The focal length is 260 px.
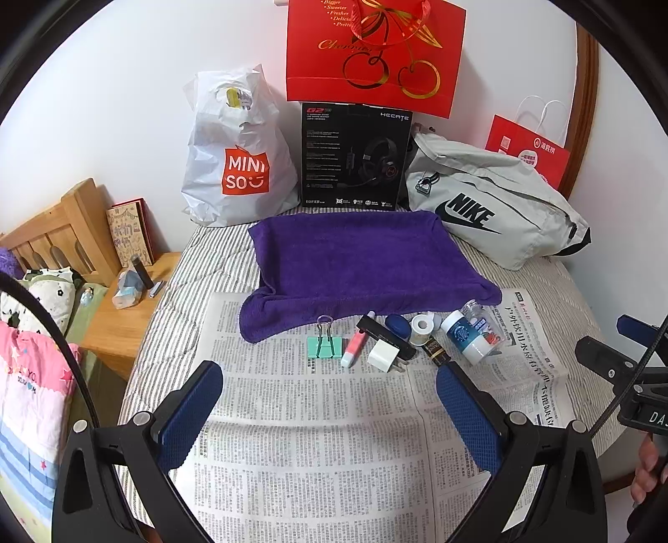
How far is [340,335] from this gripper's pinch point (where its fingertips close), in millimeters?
184

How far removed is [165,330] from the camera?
30.3 centimetres

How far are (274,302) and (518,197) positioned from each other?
0.463 metres

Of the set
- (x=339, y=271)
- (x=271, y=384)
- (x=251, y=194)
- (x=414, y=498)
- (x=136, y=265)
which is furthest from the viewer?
(x=136, y=265)

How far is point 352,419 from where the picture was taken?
0.231 metres

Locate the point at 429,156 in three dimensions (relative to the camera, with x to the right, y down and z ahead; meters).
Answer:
(0.193, -0.259, 0.421)

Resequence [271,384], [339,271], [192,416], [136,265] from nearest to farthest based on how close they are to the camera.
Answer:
[192,416], [271,384], [339,271], [136,265]

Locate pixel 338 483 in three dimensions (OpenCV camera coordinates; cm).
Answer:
(0.8, 17.5, 18.4)

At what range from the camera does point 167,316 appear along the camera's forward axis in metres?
0.321

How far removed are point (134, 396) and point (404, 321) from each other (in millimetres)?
349

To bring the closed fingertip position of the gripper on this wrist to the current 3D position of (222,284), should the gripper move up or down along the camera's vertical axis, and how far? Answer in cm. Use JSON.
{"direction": "up", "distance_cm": 4.4}

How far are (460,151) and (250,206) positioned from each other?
1.404 feet

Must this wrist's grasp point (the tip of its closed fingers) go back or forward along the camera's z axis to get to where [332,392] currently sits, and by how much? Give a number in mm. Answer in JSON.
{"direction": "forward", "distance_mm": 125}

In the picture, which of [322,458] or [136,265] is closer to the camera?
[322,458]

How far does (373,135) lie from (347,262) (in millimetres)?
265

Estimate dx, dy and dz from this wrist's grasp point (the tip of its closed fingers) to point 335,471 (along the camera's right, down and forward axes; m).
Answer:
(0.005, 0.131, 0.062)

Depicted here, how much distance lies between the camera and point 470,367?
0.900ft

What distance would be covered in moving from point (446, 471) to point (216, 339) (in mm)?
302

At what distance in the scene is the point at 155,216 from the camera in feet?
2.194

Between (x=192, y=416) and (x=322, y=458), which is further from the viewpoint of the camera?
(x=322, y=458)

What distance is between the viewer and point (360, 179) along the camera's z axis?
1.651ft

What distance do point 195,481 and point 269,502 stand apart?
78mm

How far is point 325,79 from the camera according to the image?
1.138 feet

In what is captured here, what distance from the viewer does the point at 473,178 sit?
42.2 centimetres

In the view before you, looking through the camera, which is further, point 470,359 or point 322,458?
point 470,359

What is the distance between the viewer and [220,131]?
1.160 feet

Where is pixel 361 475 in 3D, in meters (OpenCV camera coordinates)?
(0.029, 0.169, 0.188)
